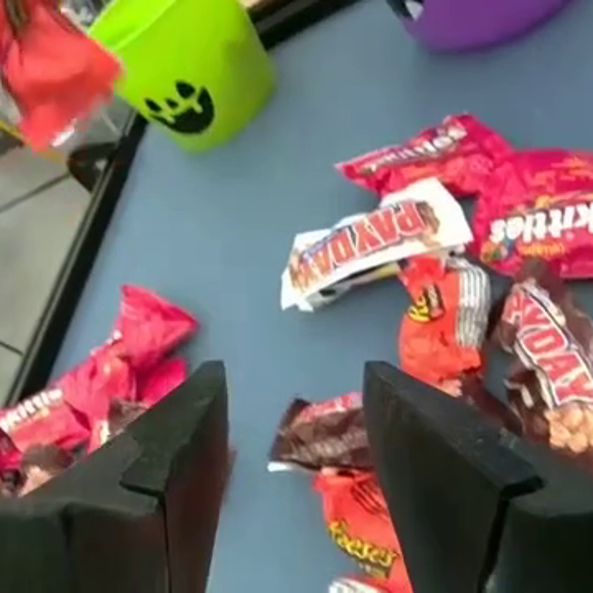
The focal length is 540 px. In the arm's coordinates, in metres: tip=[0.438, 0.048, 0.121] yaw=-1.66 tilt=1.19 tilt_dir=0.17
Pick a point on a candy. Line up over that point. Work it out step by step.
Candy: pixel (452, 154)
Going straight down, the gripper lands at: (475, 565)
Error right in the picture: about 0.051 m, after correcting for the viewing angle (in raw pixels, the point is left of the landing spot)
Error up in the picture: about 0.187 m
Picture right, in the arm's axes = (cos(yaw), sin(yaw)) = (cos(-1.66), sin(-1.66)) = (-0.089, -0.996)
Picture up, in the arm's axes = (-sin(yaw), cos(yaw)) = (0.996, -0.089)
Move = error right * picture right + error up * picture up = 0.051 * (-0.089, -0.996) + 0.187 * (0.996, -0.089) = (0.182, -0.067) m
Goal = tip + move = (0.438, 0.048) + (0.182, -0.067) = (0.620, -0.019) m
Length of the move = sqrt(0.182^2 + (-0.067)^2) = 0.194 m
Lined up before moving (within 0.02 m)? 0.194 >= 0.02, so no
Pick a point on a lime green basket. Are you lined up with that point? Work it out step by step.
Lime green basket: pixel (196, 83)
Going straight down, the gripper lands at: (475, 565)
Error right in the picture: about -0.090 m
Error up in the picture: about 0.346 m
Picture right, in the arm's axes = (cos(yaw), sin(yaw)) = (cos(-1.66), sin(-1.66)) = (-0.089, -0.996)
Picture up, in the arm's axes = (-sin(yaw), cos(yaw)) = (0.996, -0.089)
Move = error right * picture right + error up * picture up = -0.090 * (-0.089, -0.996) + 0.346 * (0.996, -0.089) = (0.353, 0.059) m
Goal = tip + move = (0.438, 0.048) + (0.353, 0.059) = (0.791, 0.107) m
Length of the move = sqrt(0.353^2 + 0.059^2) = 0.358 m
Lined up (within 0.02 m)? 0.358 >= 0.02, so no
